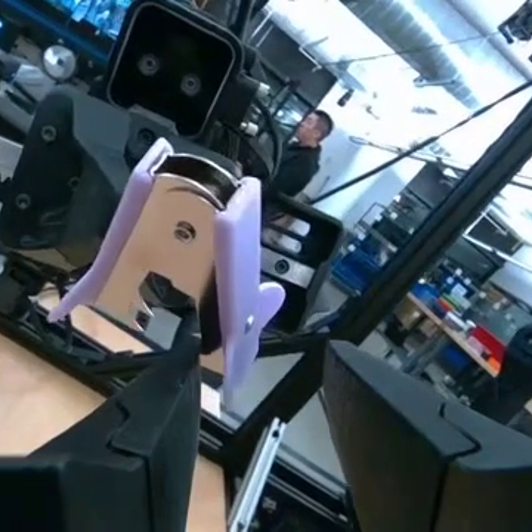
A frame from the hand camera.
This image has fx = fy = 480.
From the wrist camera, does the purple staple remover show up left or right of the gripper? Left.
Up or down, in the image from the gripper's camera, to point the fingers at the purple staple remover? Up.
